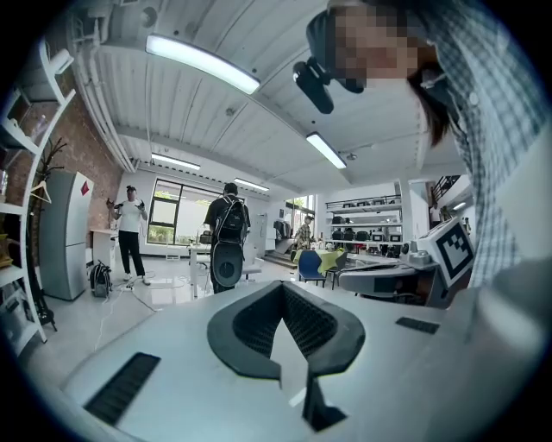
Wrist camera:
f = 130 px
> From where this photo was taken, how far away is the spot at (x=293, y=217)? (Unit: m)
Estimated at 5.56 m.
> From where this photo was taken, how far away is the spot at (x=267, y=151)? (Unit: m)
Estimated at 2.70 m.
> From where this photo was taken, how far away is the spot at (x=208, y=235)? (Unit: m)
Estimated at 3.73 m.
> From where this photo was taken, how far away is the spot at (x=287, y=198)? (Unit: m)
Estimated at 5.16 m.
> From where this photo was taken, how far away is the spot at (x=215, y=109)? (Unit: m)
Estimated at 1.55 m.
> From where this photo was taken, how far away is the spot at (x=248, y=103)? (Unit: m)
Estimated at 1.49 m.
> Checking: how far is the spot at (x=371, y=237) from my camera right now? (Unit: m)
Depth: 2.79 m.
